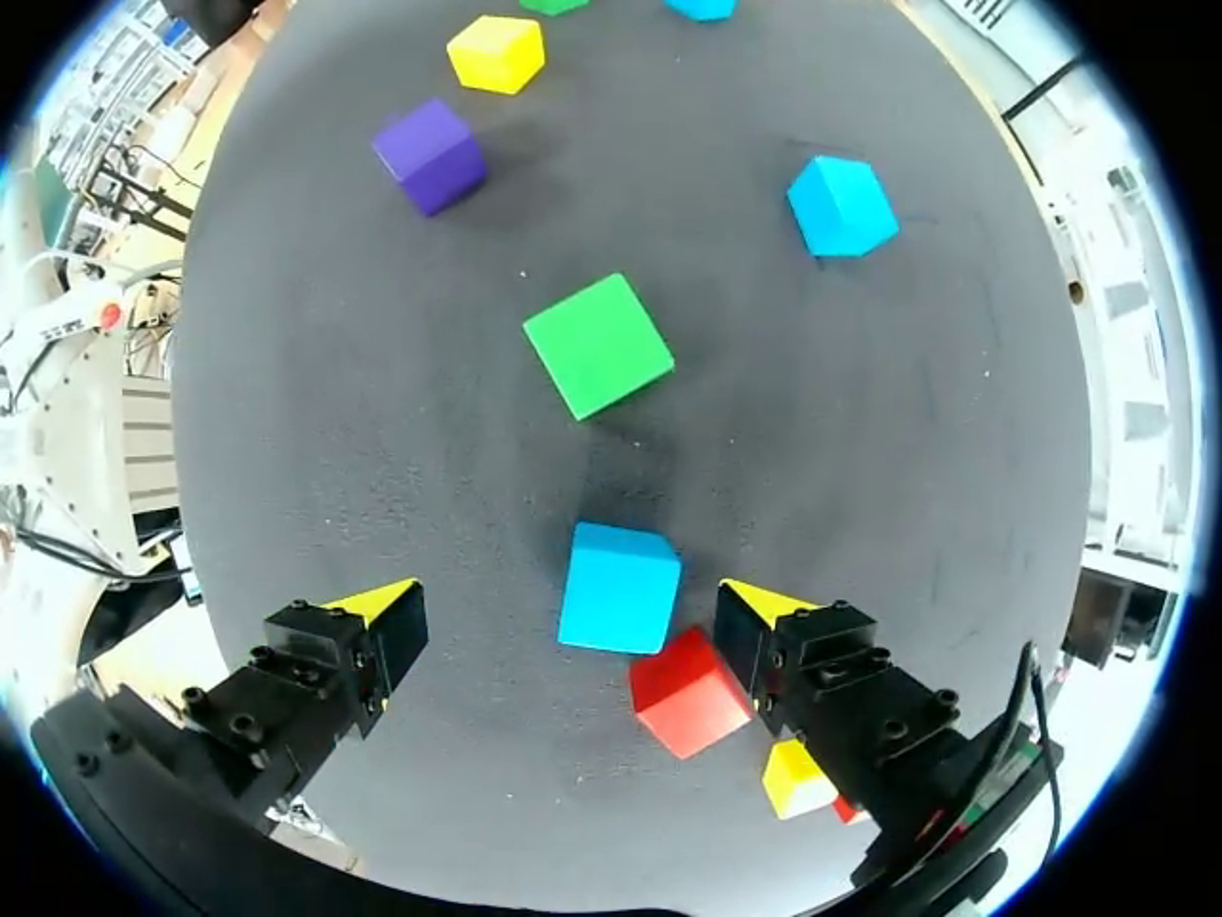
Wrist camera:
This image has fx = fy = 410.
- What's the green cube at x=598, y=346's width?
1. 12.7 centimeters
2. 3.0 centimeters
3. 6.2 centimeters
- 2.
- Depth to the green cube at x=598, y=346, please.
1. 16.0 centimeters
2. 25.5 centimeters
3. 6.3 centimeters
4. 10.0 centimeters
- 4.
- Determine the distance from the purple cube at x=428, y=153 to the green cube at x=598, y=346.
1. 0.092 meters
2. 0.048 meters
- 1.
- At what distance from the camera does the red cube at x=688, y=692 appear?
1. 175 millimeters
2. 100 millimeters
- 2.
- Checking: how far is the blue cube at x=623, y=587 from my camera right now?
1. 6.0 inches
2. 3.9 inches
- 2.
